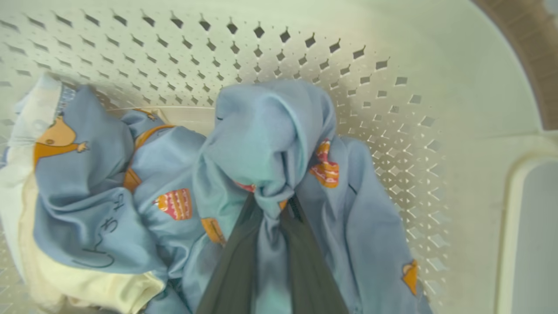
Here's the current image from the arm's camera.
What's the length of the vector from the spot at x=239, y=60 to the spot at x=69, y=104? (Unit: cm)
11.2 centimetres
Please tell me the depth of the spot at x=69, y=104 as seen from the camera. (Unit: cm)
13.0 centimetres
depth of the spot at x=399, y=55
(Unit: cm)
9.5 centimetres
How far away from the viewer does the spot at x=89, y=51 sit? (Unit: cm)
10.4 centimetres
